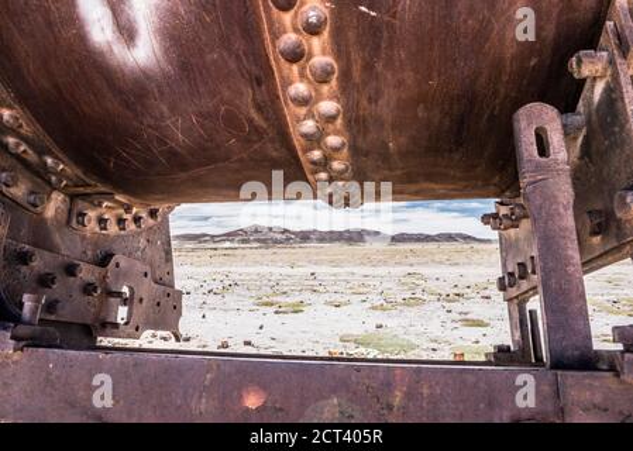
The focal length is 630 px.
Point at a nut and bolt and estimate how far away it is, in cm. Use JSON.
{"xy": [590, 65], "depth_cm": 127.0}
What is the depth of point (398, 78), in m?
1.396
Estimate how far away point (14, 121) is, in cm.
156.0
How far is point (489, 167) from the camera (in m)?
1.649
